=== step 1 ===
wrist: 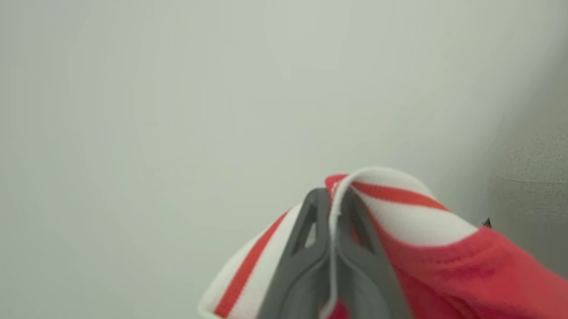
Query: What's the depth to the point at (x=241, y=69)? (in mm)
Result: 659
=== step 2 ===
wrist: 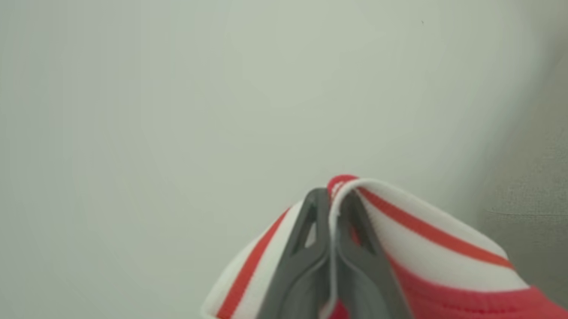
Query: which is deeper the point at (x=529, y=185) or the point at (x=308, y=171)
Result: point at (x=308, y=171)
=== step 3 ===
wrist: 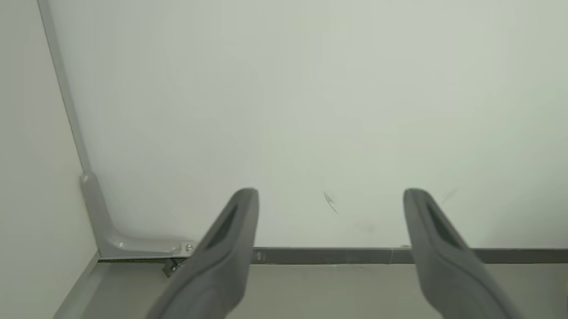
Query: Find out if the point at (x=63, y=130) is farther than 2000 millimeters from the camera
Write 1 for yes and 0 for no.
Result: 0
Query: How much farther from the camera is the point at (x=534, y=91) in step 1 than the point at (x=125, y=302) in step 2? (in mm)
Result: 353
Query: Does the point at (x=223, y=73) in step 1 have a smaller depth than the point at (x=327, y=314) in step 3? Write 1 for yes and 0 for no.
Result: 1
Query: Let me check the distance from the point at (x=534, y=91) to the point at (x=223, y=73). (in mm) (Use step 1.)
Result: 898
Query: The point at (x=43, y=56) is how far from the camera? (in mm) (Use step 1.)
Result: 554
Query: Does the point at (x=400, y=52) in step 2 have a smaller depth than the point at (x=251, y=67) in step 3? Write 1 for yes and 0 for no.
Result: 0
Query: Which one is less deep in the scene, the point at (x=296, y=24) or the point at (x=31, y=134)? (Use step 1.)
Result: point at (x=31, y=134)
